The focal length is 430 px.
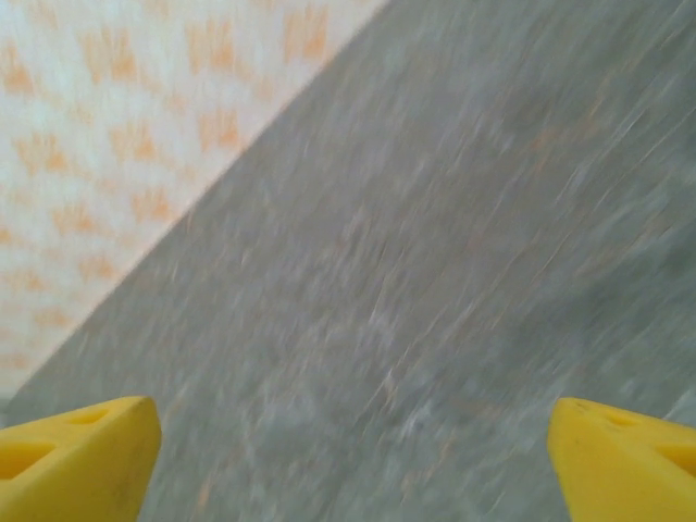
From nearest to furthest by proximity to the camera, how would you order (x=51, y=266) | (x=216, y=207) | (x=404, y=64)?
(x=404, y=64), (x=216, y=207), (x=51, y=266)

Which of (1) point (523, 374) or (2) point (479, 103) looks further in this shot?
(2) point (479, 103)

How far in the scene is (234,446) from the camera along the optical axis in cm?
33.6

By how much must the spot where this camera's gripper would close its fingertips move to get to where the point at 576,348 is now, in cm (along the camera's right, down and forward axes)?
(10.9, 0.9, 11.2)

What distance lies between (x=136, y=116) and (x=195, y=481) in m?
0.366

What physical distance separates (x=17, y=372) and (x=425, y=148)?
2.635 ft

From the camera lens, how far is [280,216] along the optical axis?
0.408 meters

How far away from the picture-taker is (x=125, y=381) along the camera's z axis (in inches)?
19.43

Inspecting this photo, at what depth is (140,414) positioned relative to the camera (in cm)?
8.8

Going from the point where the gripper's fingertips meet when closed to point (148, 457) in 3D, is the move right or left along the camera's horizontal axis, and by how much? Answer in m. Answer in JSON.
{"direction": "left", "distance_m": 0.044}

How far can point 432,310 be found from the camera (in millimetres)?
265

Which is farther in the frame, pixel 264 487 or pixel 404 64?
pixel 404 64

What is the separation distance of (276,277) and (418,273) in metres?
0.146

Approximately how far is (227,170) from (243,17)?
17.3 cm

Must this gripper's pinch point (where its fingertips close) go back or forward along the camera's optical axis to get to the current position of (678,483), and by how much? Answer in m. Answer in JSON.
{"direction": "back", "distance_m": 0.033}

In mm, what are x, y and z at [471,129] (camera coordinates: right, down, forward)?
(83, -89, 296)

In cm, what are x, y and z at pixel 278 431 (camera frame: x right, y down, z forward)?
(-5.4, 12.8, 31.2)

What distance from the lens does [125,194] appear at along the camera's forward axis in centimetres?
51.8

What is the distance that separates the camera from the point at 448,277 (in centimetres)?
26.6

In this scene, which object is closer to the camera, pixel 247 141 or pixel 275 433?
pixel 275 433

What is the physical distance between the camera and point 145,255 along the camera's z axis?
58.9 cm

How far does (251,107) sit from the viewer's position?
0.476 metres

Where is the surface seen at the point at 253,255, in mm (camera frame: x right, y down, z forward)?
(-96, -2, 414)

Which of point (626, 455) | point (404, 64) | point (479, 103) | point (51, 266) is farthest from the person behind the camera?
point (51, 266)

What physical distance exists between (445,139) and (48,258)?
21.43 inches

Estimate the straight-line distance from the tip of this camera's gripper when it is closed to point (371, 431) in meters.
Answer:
0.184

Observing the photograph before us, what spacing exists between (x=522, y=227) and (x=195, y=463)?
0.323 metres
